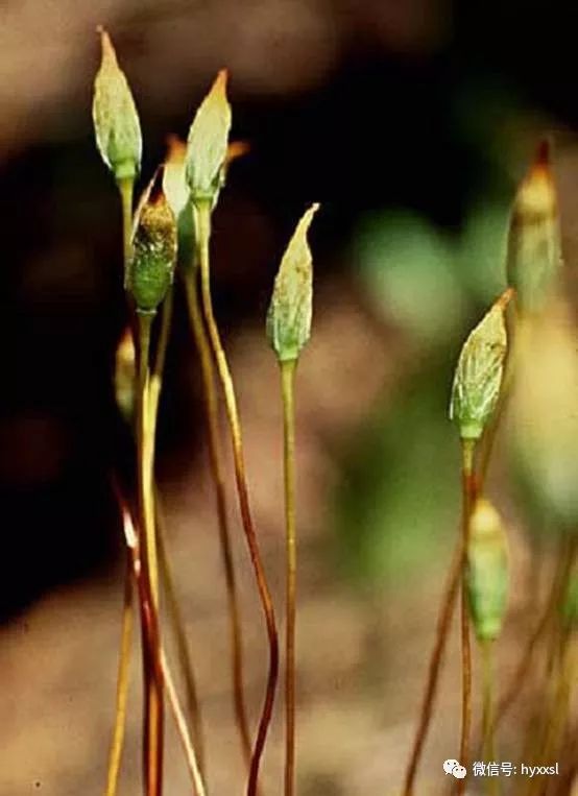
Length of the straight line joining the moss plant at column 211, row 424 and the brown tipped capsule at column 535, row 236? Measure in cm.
1.4cm.
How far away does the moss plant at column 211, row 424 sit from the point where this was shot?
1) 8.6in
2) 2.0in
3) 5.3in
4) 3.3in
4
